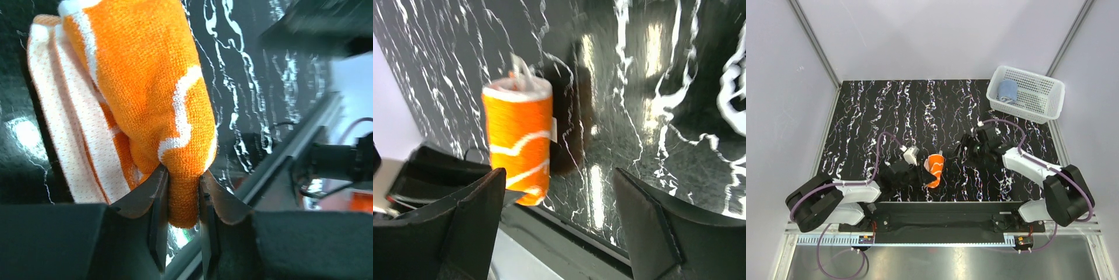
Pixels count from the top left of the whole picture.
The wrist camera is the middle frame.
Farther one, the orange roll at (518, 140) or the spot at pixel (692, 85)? The orange roll at (518, 140).
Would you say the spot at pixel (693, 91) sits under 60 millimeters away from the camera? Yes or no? No.
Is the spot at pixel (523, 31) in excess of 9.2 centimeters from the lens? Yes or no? Yes.
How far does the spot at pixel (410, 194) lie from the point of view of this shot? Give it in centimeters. 21.1 centimeters.
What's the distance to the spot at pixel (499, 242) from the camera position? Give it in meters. 0.587 meters.
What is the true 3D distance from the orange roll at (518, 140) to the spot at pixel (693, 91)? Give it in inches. 5.3 inches.
